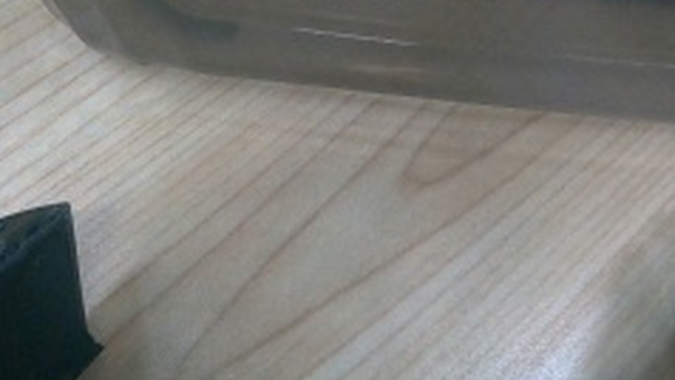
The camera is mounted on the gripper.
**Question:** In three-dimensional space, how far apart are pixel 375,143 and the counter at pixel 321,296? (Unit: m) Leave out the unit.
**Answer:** 0.031

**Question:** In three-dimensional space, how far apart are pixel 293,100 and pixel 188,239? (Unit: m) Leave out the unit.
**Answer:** 0.033

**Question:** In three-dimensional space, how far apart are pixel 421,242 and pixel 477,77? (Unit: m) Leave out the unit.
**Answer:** 0.036

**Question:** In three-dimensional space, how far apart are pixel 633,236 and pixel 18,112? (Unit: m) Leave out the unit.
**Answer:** 0.113

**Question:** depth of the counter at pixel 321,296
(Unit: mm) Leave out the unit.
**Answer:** 101

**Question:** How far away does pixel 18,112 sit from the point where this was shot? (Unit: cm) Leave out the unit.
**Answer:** 11.4

